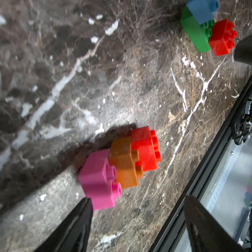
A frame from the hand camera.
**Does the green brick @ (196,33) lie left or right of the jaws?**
right

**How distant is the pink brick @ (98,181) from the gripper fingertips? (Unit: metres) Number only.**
0.030

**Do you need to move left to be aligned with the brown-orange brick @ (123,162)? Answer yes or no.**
Yes.

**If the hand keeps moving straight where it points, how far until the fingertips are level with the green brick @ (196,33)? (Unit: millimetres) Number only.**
166

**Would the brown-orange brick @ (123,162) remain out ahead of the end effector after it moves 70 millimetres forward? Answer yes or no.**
No.

